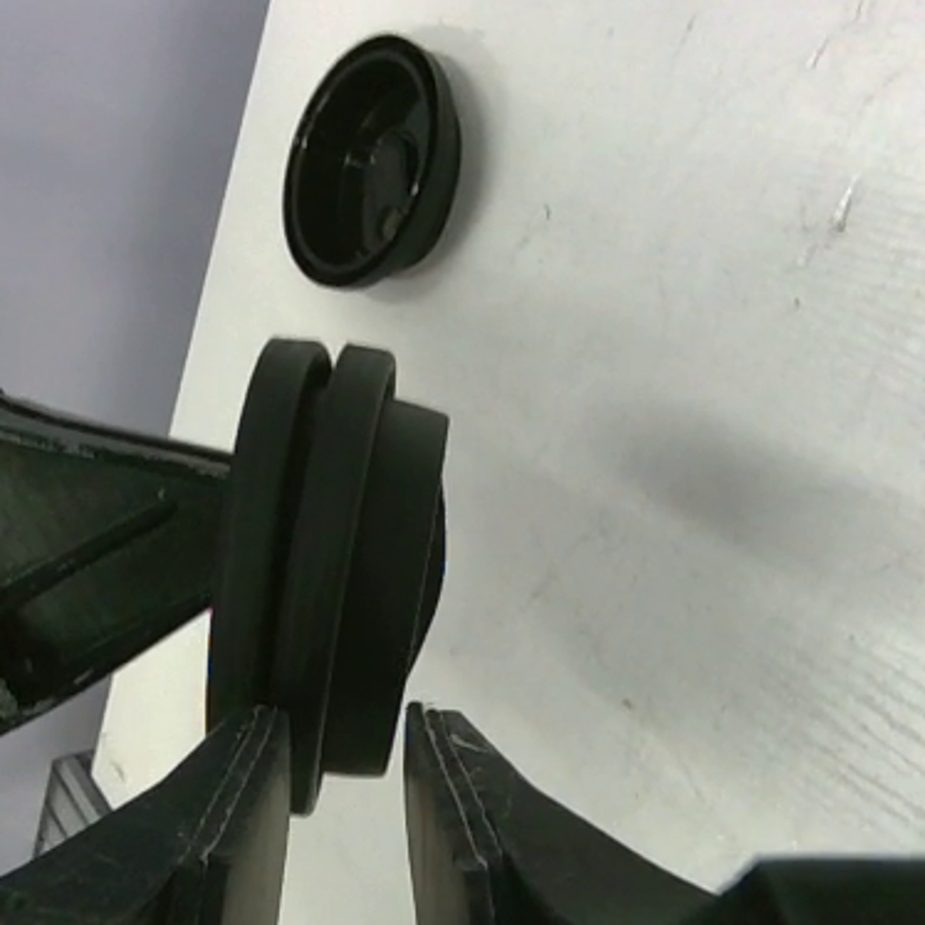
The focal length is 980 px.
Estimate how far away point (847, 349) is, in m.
0.243
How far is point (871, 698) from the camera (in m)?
0.242
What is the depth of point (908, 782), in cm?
23.6
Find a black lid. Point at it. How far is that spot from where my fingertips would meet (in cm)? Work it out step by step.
Where the fingertips would meet: pixel (331, 673), depth ≈ 14.9 cm
Black lid: pixel (374, 157), depth ≈ 36.2 cm
Ahead = object depth − fingertip depth = 36.2 − 14.9 = 21.3 cm
Right of the fingertips ≈ 1.2 cm
Down from the fingertips ≈ -16.5 cm
Total distance = √(ahead² + right² + down²) = √(21.3² + 1.2² + (-16.5)²) = 27.0 cm
